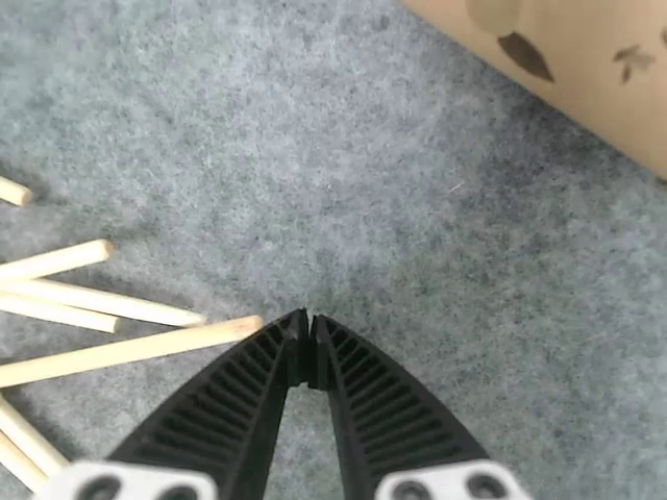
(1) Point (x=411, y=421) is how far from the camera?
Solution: Roughly 8.9 cm.
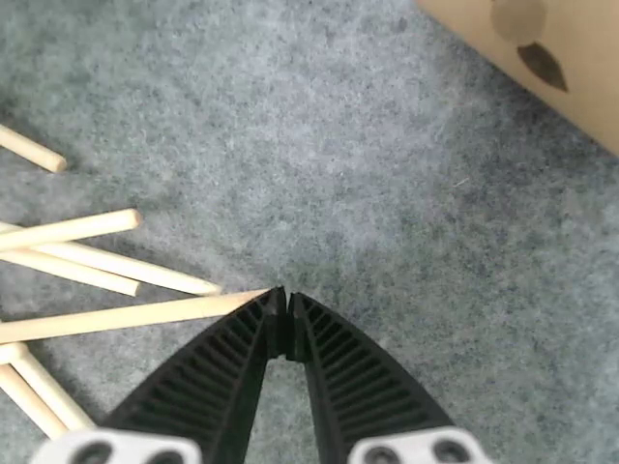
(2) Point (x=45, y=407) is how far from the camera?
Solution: Roughly 13.0 cm.
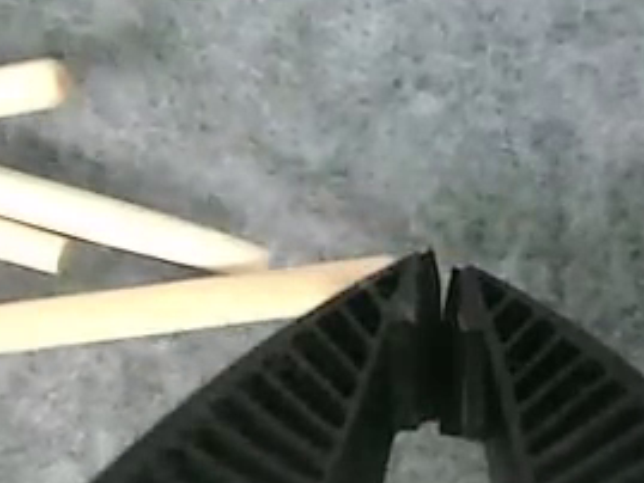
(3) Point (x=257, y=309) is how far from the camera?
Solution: Roughly 13.7 cm.
